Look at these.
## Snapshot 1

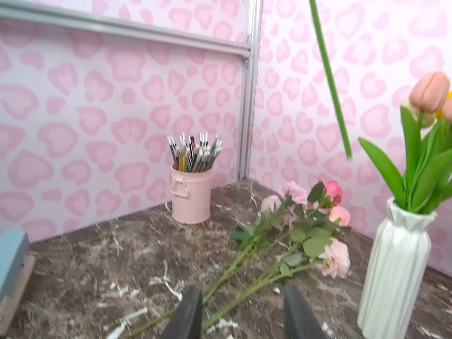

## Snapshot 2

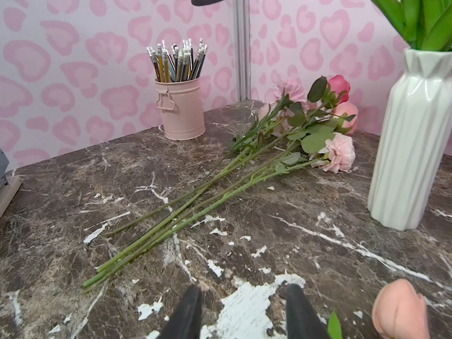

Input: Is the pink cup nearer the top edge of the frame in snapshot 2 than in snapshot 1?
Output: Yes
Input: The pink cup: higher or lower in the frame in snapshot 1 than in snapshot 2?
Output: Lower
